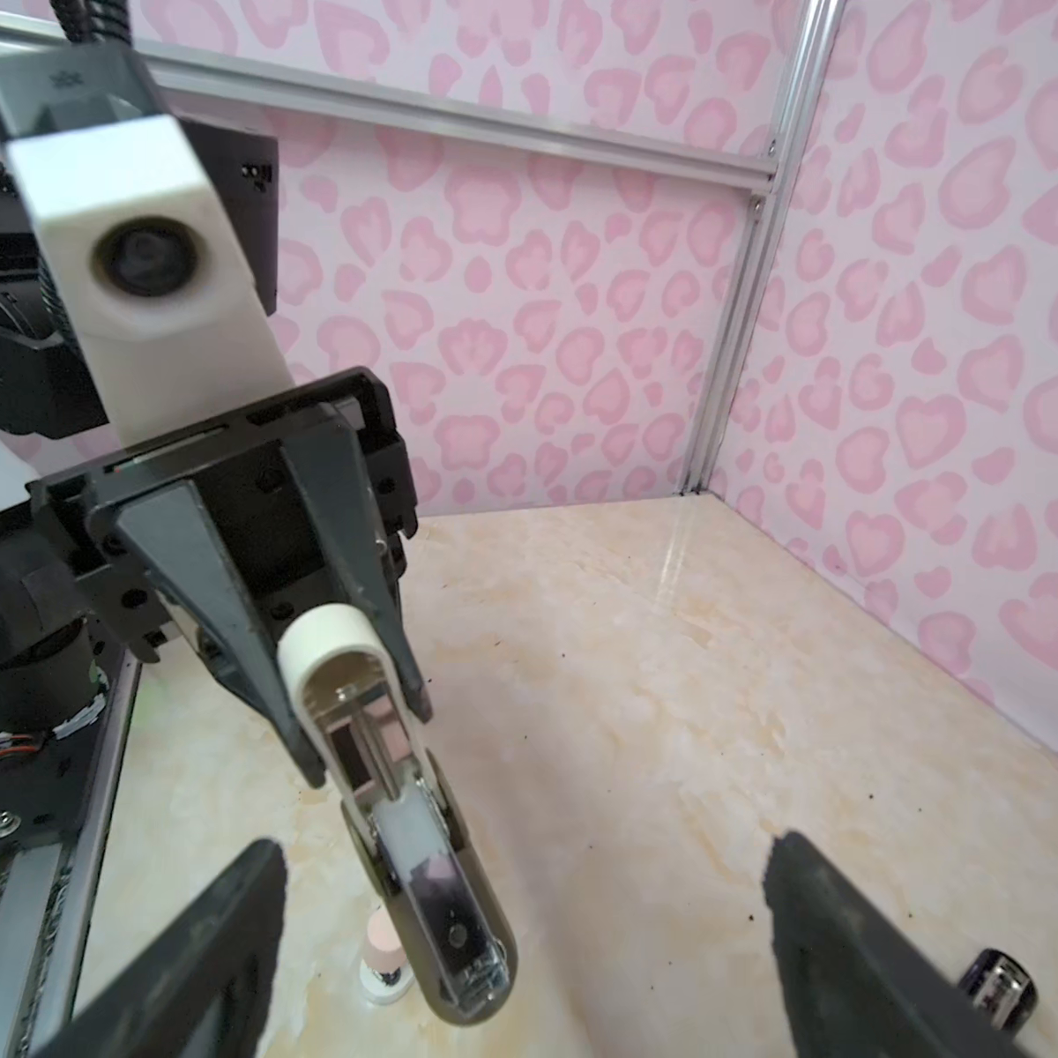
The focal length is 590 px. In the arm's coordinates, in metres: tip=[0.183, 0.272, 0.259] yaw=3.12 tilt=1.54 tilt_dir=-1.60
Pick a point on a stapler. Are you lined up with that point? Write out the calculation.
Stapler: pixel (406, 825)
Spot straight below the gripper: below the picture
Error right in the picture ~ -0.024 m
Error up in the picture ~ 0.044 m
Picture right, in the arm's axes = (cos(yaw), sin(yaw)) = (cos(3.12), sin(3.12)) = (-1.000, 0.022)
Picture up, in the arm's axes = (-sin(yaw), cos(yaw)) = (-0.022, -1.000)
Move = error right * picture right + error up * picture up = -0.024 * (-1.000, 0.022) + 0.044 * (-0.022, -1.000) = (0.023, -0.045) m
Goal = tip + move = (0.183, 0.272) + (0.023, -0.045) = (0.206, 0.227) m
Length of the move = sqrt(0.023**2 + (-0.045)**2) = 0.051 m
Lined up (within 0.02 m)? 0.051 >= 0.02, so no
